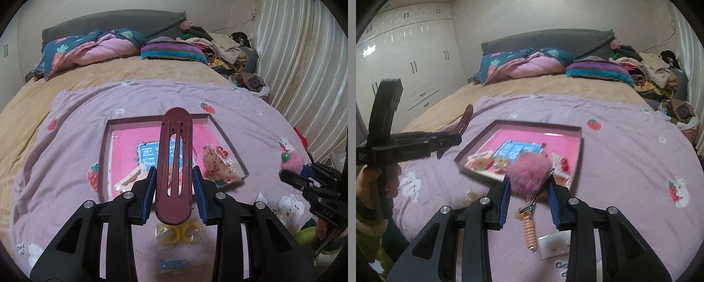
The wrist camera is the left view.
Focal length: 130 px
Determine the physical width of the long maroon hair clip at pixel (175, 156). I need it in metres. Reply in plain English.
The long maroon hair clip at pixel (175, 156) has a width of 0.031 metres.

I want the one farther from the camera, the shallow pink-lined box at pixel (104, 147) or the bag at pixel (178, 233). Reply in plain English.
Comparing the bag at pixel (178, 233) and the shallow pink-lined box at pixel (104, 147), the more distant object is the shallow pink-lined box.

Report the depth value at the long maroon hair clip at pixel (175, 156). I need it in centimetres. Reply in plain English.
Looking through the camera, the long maroon hair clip at pixel (175, 156) is about 12.2 centimetres away.

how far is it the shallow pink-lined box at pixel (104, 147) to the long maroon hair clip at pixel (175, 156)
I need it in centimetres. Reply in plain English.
The distance of the shallow pink-lined box at pixel (104, 147) from the long maroon hair clip at pixel (175, 156) is about 22.4 centimetres.

